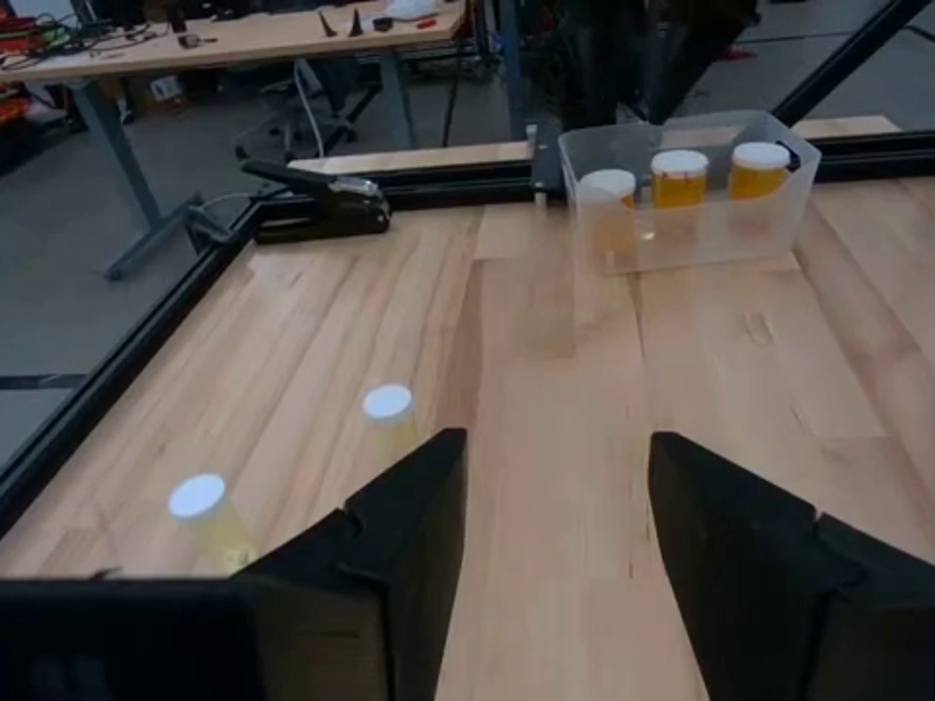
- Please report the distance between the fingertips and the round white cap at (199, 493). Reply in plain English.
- The straight-line distance between the gripper tips and the round white cap at (199, 493) is 0.250 meters.
